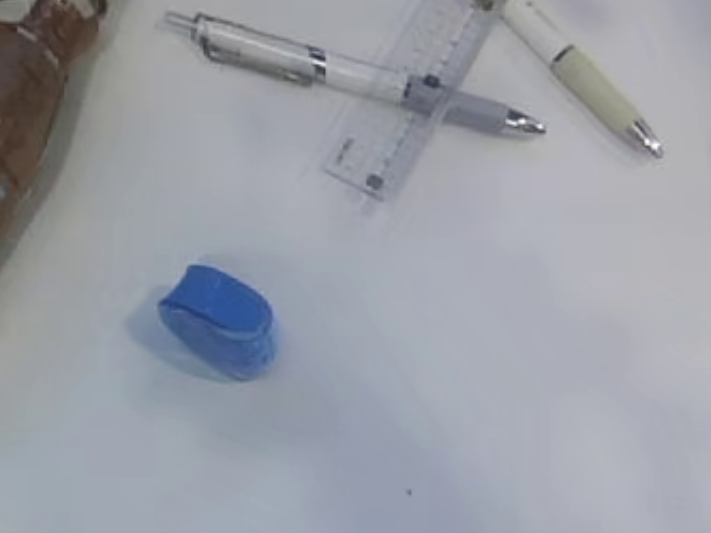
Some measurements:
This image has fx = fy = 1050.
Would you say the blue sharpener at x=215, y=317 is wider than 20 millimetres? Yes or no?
Yes.

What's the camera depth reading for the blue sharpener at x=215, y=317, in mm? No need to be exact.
Roughly 327 millimetres.

